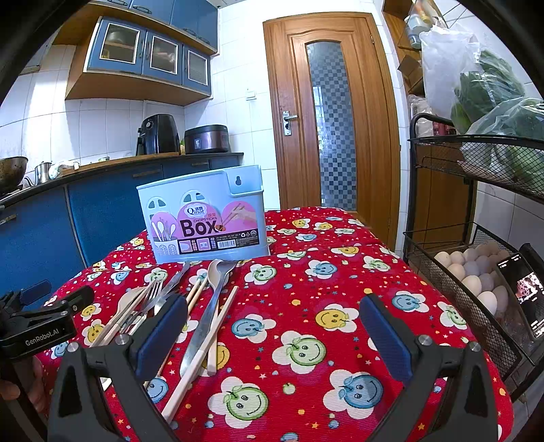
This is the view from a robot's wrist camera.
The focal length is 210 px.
The range from the camera to point column 268, row 130 is 137.2 cm.
The range from the camera to point column 257, row 356 is 14.0 cm.
The range from the camera to point column 368, row 128 is 115.0 cm.
The range from the camera to point column 374, row 175 is 125.3 cm.
The range from the camera to point column 236, row 357 is 14.1 cm.
